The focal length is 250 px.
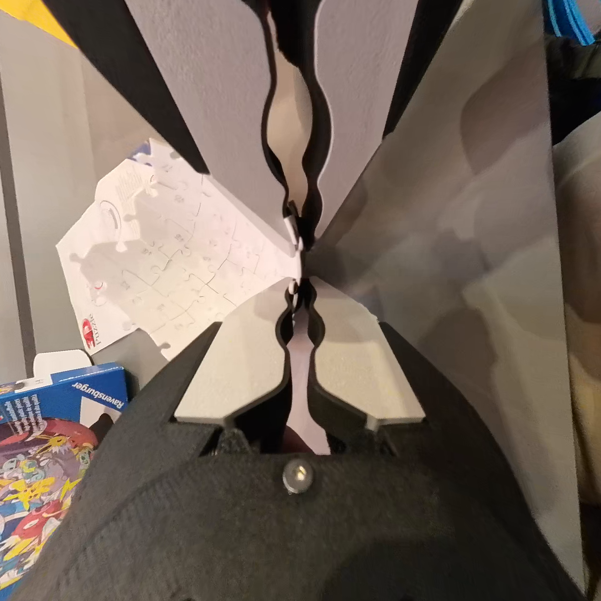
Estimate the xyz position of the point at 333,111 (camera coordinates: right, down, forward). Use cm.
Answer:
(0.9, -5.4, 7.2)

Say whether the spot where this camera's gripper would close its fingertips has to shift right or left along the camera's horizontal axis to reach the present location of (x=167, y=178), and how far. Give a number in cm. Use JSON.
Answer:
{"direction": "left", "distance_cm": 9.5}

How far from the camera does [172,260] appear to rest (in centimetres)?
18.9

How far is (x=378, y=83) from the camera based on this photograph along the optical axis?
0.227 feet

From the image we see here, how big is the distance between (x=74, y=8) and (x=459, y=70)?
15.2cm

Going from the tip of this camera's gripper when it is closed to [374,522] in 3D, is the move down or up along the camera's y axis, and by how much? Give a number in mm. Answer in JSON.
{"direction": "down", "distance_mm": 48}

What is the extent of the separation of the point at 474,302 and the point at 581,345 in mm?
56

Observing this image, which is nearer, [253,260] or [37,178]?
[253,260]

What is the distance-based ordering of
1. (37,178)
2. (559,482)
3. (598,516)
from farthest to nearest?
(37,178), (598,516), (559,482)

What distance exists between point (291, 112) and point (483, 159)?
0.116 m

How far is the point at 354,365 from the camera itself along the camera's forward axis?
0.252 ft

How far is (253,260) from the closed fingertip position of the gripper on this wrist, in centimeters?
5.1

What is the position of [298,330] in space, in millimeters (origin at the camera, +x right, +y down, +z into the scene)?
(-1, 20, 173)

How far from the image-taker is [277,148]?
6.68 inches

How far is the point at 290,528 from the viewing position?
42 millimetres

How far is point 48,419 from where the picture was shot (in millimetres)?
208

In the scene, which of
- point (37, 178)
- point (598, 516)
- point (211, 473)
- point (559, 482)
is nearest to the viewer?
point (211, 473)

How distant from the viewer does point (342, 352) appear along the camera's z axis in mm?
81

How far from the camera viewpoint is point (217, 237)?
18.6 cm

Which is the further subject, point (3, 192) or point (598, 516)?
point (3, 192)

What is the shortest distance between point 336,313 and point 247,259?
102 millimetres

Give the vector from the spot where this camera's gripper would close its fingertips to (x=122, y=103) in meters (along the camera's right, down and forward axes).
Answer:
(-0.168, -0.177, 0.096)

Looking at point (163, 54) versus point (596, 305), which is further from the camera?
point (596, 305)

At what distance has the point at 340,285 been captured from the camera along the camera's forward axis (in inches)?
6.19

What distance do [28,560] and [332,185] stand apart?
0.345 meters

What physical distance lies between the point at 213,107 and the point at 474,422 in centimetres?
10.2

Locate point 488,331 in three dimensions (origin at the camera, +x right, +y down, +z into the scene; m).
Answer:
(0.093, 0.015, 0.125)
